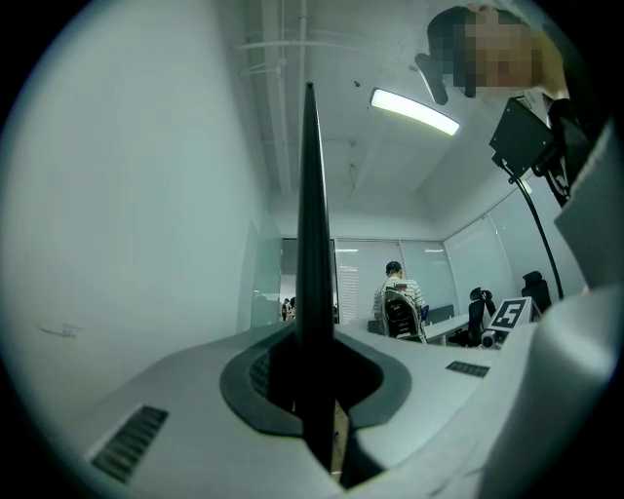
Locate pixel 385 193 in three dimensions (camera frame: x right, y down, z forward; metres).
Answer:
(1.571, -1.183, 2.854)

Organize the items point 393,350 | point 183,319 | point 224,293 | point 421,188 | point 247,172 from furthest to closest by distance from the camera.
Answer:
point 421,188
point 247,172
point 224,293
point 183,319
point 393,350

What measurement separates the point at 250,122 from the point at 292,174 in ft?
4.02

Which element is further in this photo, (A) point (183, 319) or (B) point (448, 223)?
(B) point (448, 223)

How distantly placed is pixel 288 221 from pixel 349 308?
5.588 ft

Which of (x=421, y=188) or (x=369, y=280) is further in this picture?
(x=421, y=188)

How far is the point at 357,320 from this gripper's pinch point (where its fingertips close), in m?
2.19

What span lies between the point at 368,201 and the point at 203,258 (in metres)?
2.83

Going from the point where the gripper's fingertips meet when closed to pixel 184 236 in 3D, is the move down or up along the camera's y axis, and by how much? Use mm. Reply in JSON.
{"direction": "up", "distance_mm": 117}

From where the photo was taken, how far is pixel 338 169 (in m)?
2.47

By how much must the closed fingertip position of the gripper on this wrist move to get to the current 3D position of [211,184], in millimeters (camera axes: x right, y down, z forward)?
(-694, -487, 726)

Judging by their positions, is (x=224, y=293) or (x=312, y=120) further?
(x=224, y=293)

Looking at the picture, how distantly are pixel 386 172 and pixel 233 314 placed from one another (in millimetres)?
3257

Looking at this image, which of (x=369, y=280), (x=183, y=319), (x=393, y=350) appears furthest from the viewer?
(x=369, y=280)

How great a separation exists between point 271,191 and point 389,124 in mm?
2325

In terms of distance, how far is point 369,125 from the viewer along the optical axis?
5.593 ft

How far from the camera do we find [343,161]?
2.32 m

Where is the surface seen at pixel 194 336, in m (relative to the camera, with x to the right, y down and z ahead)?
(-0.652, 0.491, 0.612)

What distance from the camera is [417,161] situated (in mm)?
2199

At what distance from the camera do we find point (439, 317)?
2000 millimetres

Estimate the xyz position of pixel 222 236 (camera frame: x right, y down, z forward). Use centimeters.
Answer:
(-68.6, -9.3, 102.4)

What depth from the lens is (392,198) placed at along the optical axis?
2821mm

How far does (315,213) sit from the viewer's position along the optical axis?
0.09m

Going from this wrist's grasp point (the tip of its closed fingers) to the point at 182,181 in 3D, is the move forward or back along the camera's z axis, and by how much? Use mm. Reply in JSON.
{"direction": "forward", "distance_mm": 463}

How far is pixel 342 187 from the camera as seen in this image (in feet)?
9.27

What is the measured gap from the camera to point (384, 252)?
7.786 feet

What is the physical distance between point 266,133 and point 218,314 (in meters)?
2.31
